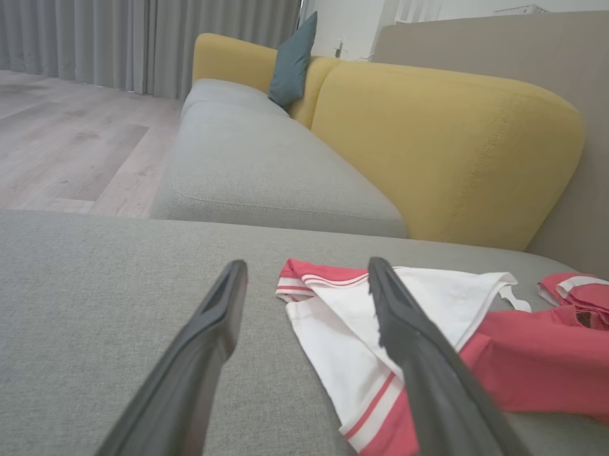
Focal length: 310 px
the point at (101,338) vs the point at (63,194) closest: the point at (101,338)
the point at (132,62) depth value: 3066 millimetres
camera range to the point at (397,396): 205 millimetres
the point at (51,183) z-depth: 1160 millimetres
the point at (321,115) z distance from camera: 1505 millimetres
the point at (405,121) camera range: 867 millimetres
